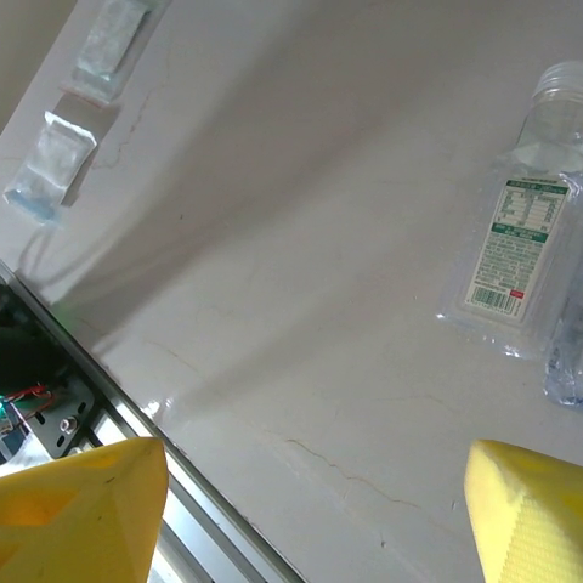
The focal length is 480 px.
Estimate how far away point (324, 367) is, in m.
0.328
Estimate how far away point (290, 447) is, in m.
0.326
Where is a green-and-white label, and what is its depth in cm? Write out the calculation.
Position in the image: (513, 255)
Opposite edges: (493, 311), (540, 179)
Size in pixels = √((540 − 493)² + (311 − 179)²) = 140 px
Actual size ≈ 7.2 cm
Distance from the camera = focal length × actual size / size in pixels = 480 × 7.2 / 140 = 24.7 cm
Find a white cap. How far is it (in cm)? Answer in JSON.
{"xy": [575, 75], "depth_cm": 25.6}
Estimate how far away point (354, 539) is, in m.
0.296
